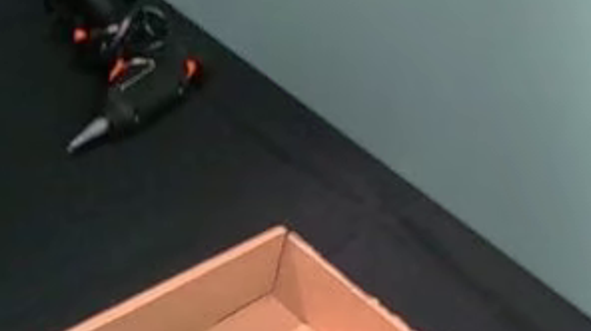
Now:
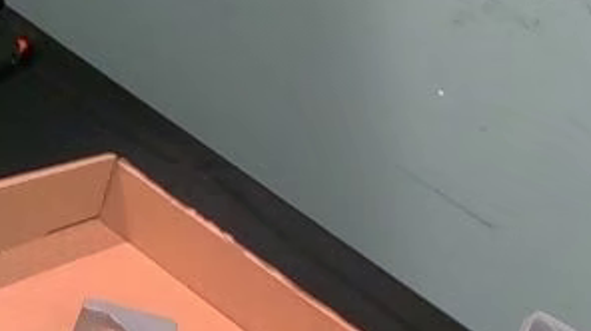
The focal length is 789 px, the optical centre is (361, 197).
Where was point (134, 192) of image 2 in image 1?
[309, 272]
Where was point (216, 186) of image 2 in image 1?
[405, 229]
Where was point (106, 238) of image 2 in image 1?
[281, 320]
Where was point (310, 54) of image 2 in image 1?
[510, 24]
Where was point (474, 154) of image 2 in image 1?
out of view
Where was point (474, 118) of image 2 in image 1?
out of view
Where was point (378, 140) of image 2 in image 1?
out of view
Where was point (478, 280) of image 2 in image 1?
out of view
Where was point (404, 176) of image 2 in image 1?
out of view
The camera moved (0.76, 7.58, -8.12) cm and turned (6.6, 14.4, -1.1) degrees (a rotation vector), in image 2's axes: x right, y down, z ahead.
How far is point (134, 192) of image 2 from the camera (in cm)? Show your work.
In image 1: (309, 272)
Lens distortion: small
With the camera's turn undone = (309, 272) rotated by (-6.6, -14.4, 1.1) degrees = (96, 369)
Parallax in y = 369 - 192 = 177 px
Pixels from centre = 369 - 197 = 172 px
Depth = (focal length × move down - pixels from centre × move ahead) / parallax = (789 × 7.58 - 172 × (-8.12)) / 177 = (5980.62 - (-1396.64)) / 177 = 7377.26 / 177 = 41.7 cm
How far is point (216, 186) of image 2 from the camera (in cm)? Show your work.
In image 1: (405, 229)
Lens distortion: small
With the camera's turn undone = (405, 229) rotated by (-6.6, -14.4, 1.1) degrees = (202, 322)
Parallax in y = 322 - 186 = 136 px
Pixels from centre = 322 - 197 = 125 px
Depth = (focal length × move down - pixels from centre × move ahead) / parallax = (789 × 7.58 - 125 × (-8.12)) / 136 = (5980.62 - (-1015)) / 136 = 6995.62 / 136 = 51.4 cm
